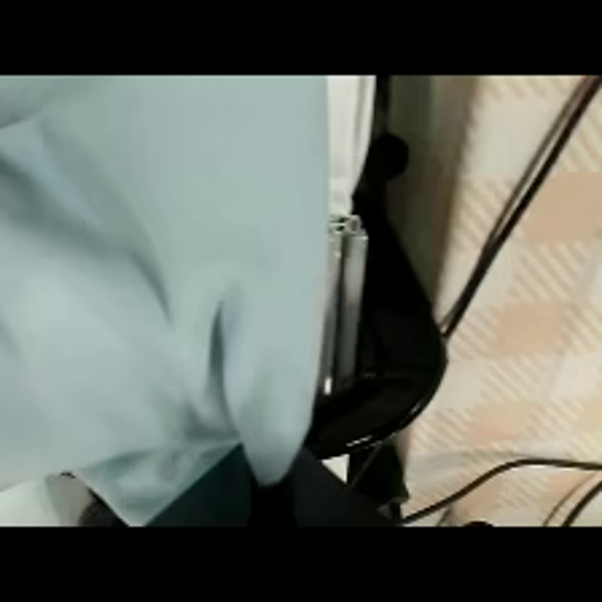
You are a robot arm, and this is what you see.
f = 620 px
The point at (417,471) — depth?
41.4 cm

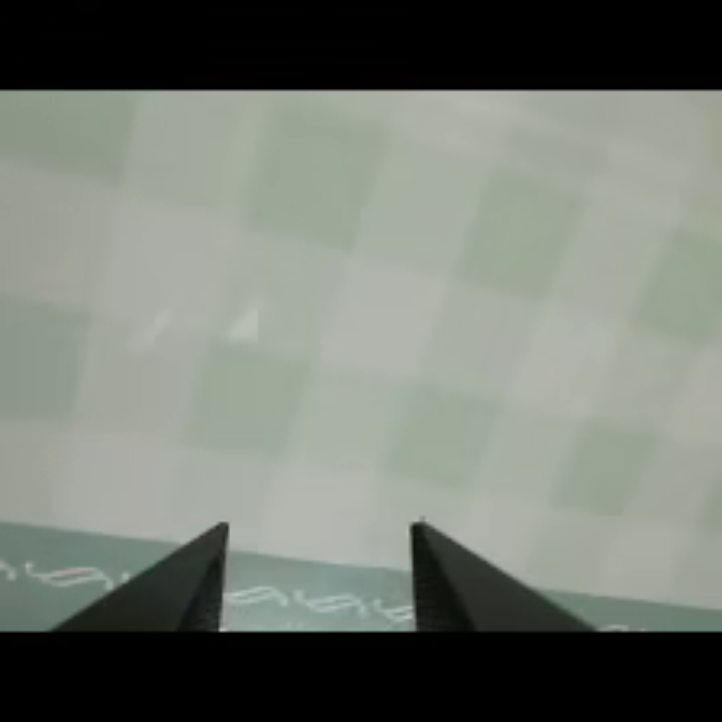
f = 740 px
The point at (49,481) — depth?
26.6 cm

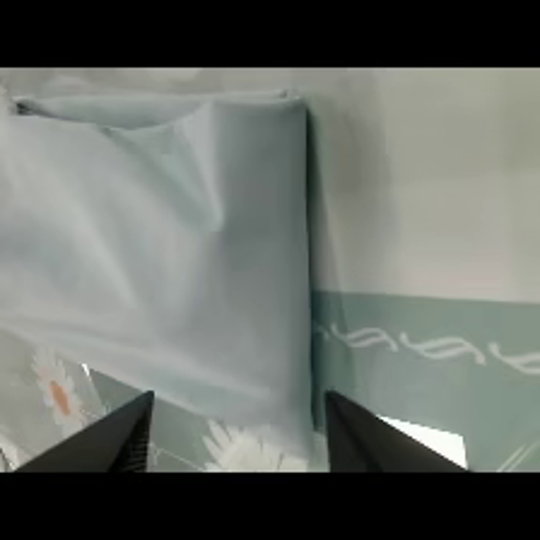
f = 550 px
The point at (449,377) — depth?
19.9 cm

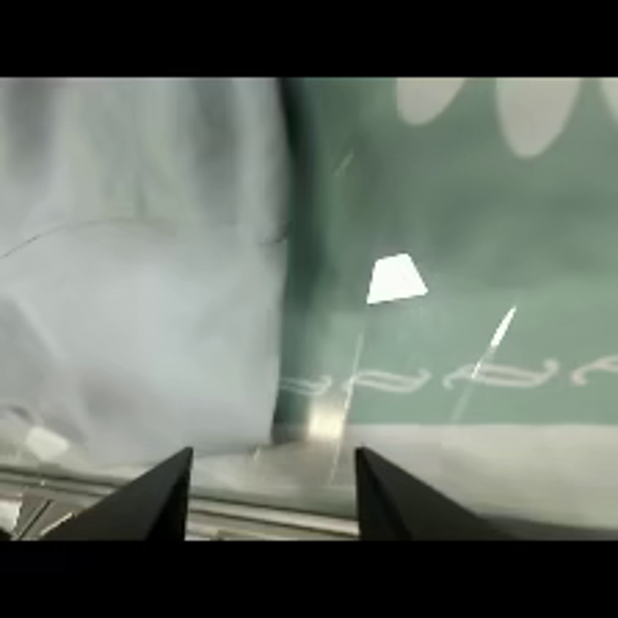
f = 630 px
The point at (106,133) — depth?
17.8 cm

